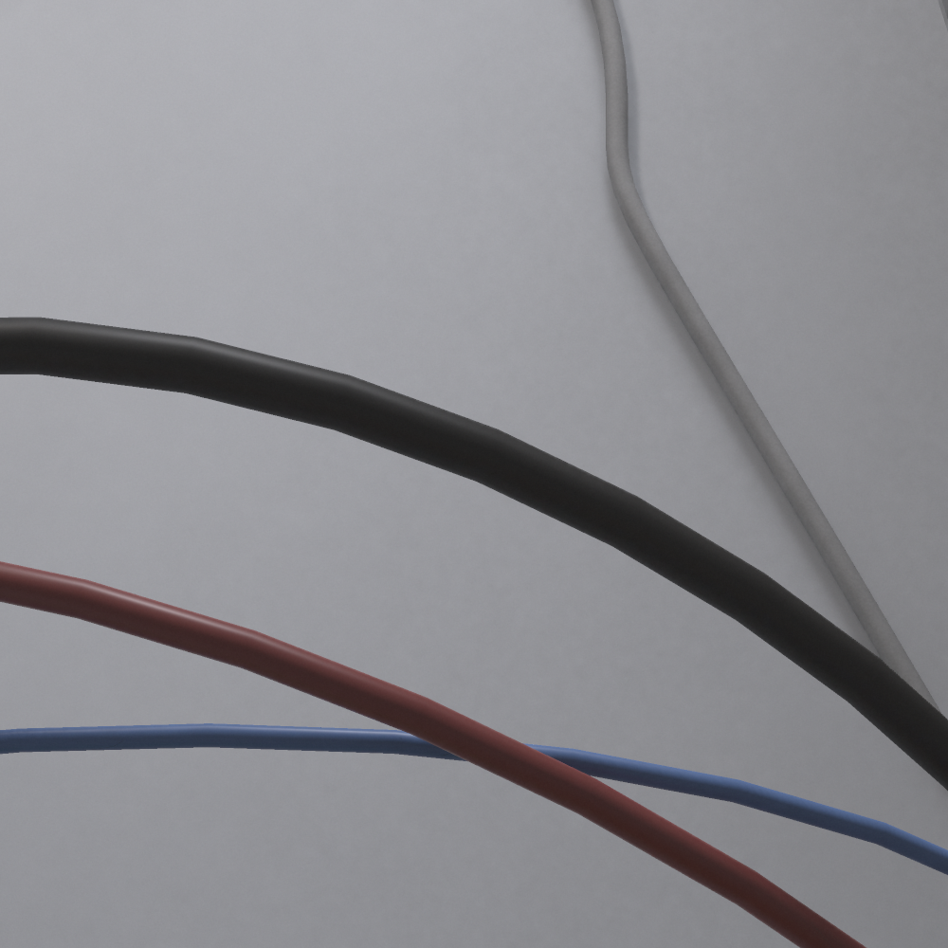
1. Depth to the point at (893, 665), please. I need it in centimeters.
63.8 cm.
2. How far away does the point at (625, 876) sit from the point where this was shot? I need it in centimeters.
Roughly 61.8 cm from the viewpoint.
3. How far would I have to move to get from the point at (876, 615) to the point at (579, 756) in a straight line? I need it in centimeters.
Around 29.0 cm, point to point.
